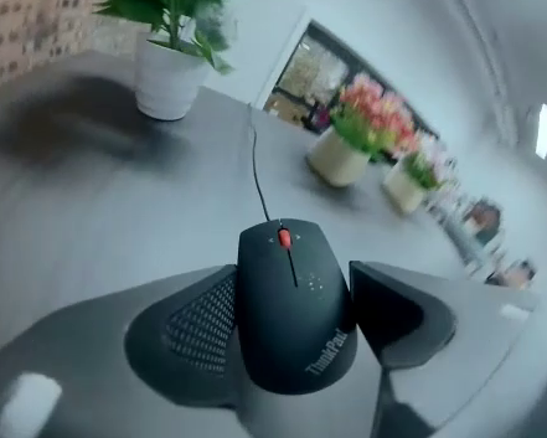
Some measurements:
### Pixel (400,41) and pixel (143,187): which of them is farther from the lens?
Pixel (400,41).

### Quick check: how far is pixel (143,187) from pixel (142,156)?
Approximately 4.7 centimeters.

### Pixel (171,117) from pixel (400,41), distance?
Approximately 279.3 centimeters.

